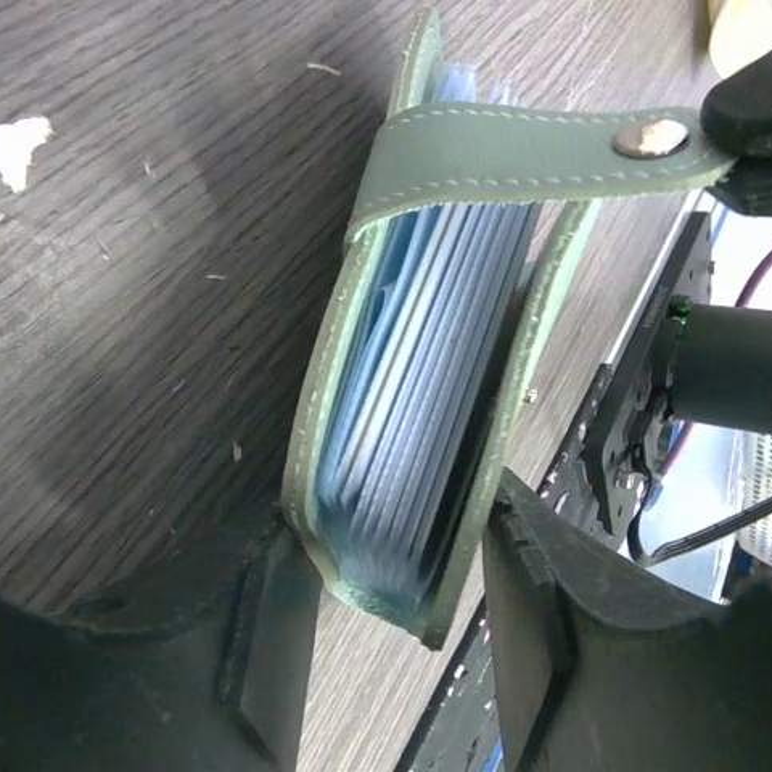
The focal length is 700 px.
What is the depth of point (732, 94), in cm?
8.6
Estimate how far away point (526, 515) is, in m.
0.106
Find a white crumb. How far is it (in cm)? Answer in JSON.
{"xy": [20, 135], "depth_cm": 9.0}
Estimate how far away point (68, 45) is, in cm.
9.4
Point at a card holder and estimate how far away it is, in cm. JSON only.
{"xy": [441, 314], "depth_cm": 11.4}
